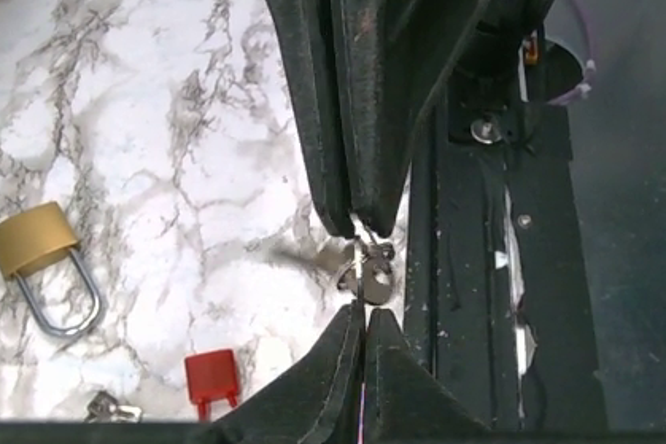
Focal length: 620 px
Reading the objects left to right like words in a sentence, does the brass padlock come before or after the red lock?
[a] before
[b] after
a
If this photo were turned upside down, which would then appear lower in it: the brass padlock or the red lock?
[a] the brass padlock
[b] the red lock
a
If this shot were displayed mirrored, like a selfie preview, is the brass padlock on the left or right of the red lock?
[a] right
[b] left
a
